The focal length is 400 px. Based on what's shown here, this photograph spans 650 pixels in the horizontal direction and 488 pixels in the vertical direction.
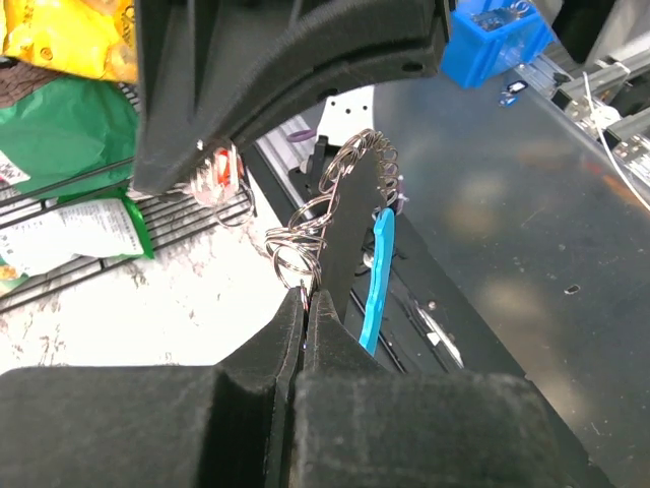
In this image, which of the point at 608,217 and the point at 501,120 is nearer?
the point at 608,217

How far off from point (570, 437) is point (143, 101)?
1.722 feet

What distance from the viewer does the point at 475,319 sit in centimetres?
50.6

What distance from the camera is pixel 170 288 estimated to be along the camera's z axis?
51.4cm

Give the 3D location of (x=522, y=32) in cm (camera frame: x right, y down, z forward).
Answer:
(32.5, -36.1, 65.6)

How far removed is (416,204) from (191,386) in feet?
1.92

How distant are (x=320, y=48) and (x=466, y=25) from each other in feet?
2.06

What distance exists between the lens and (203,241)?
55.0cm

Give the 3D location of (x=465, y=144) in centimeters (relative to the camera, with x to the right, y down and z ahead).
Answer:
(22.8, -17.2, 65.6)

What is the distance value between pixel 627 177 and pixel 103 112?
74.2cm

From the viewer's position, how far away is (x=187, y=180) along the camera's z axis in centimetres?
15.0

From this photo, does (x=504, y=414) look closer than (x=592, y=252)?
Yes

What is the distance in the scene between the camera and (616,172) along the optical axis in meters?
0.64

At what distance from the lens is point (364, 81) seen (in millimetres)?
143

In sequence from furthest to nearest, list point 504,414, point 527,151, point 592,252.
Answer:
point 527,151, point 592,252, point 504,414

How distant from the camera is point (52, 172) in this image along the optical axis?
37.6 centimetres

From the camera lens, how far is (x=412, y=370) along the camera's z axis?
47.6 cm
